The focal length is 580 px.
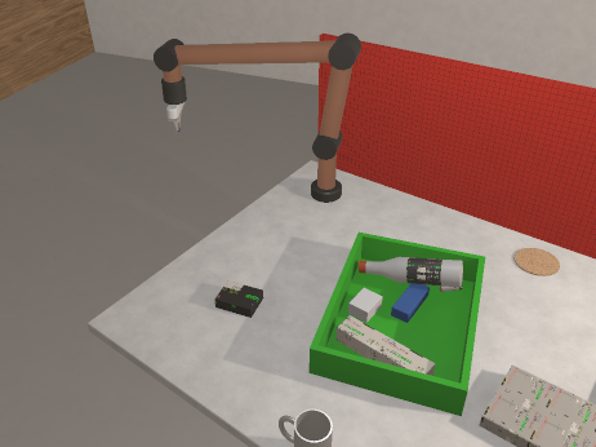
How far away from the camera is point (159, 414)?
1.884 m

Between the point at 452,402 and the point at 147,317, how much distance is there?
0.682m

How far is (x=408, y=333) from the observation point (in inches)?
50.73

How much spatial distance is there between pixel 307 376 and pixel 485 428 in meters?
0.344

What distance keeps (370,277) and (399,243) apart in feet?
0.350

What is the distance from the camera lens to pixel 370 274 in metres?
1.444

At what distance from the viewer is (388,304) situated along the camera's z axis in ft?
4.467

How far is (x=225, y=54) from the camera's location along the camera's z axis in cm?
152.8

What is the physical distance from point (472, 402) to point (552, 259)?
20.23 inches

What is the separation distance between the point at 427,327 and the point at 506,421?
0.271 m

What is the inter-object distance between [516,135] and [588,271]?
1.227ft

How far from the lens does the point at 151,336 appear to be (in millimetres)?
1283

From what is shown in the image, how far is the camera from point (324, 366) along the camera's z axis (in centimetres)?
117.6

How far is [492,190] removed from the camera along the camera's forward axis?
163.0 cm

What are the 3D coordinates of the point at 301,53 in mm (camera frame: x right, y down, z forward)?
(7, -431, 1470)

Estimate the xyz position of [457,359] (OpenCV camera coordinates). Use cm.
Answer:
(32.7, 28.1, 123.2)

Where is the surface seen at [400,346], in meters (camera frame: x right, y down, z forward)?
(0.208, 0.251, 1.207)

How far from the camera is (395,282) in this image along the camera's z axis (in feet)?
4.664
